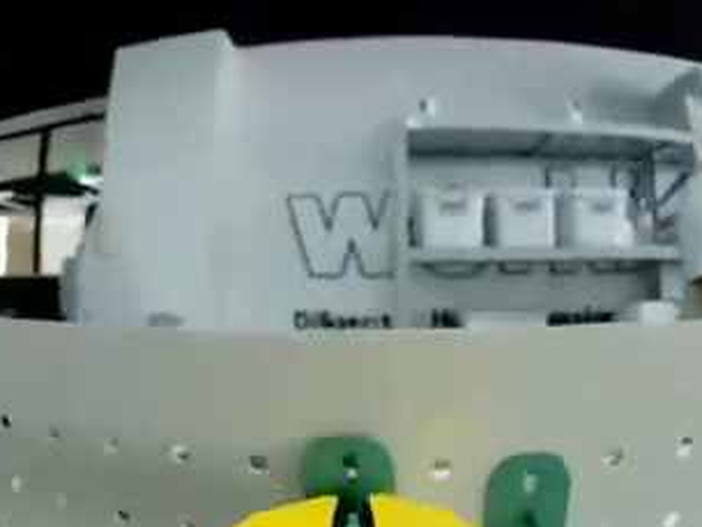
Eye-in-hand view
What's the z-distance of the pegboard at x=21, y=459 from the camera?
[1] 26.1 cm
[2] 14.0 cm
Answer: 2
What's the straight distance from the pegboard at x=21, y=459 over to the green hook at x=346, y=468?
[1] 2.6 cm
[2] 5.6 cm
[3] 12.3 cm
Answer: 3
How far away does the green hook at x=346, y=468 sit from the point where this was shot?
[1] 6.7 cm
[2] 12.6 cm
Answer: 2
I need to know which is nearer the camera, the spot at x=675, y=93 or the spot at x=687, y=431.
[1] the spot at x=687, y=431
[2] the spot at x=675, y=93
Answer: 1
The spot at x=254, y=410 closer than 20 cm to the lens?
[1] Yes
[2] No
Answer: 1
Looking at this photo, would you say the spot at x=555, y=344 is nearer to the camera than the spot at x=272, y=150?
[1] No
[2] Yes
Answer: 2
